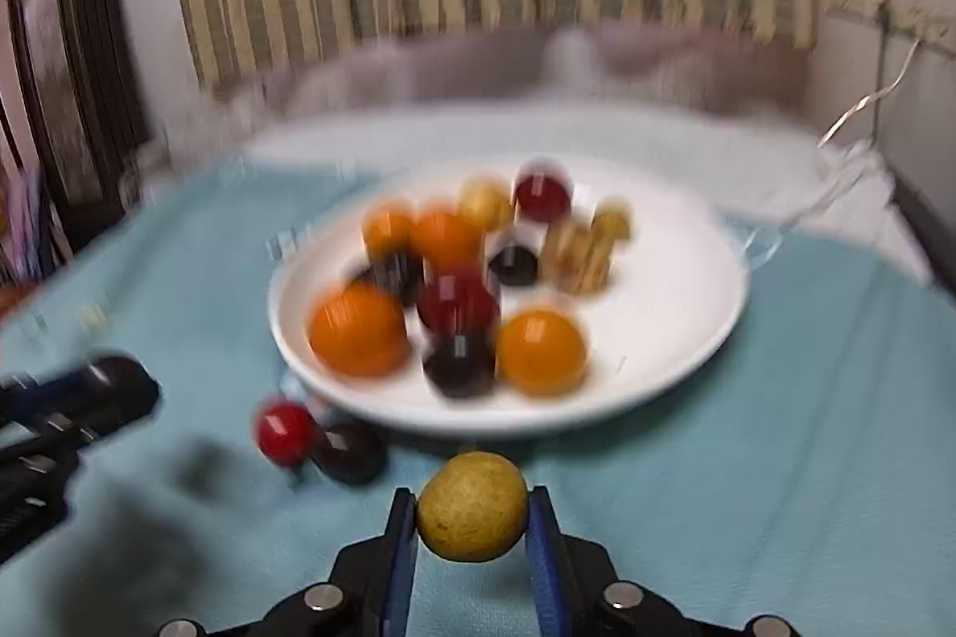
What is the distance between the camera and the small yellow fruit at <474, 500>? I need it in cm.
Around 11.2 centimetres

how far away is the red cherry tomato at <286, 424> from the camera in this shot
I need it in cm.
Around 20.2 centimetres

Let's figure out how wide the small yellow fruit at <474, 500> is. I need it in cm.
Around 2.6 centimetres

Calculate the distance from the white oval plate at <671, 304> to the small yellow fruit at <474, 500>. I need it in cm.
Around 17.9 centimetres

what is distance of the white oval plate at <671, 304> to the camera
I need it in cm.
Around 24.3 centimetres

